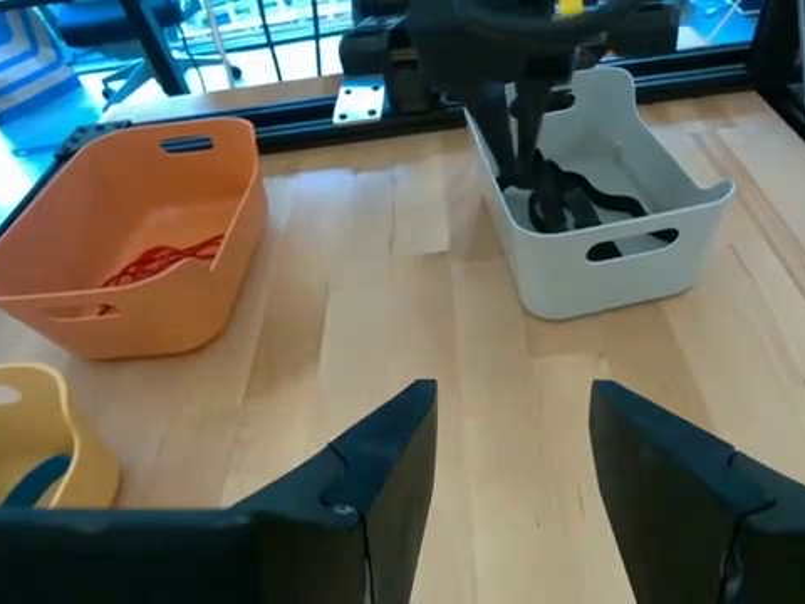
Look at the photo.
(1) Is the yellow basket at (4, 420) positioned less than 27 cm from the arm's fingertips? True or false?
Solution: false
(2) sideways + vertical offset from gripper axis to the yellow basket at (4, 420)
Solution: 27.2 cm to the left, 10.7 cm down
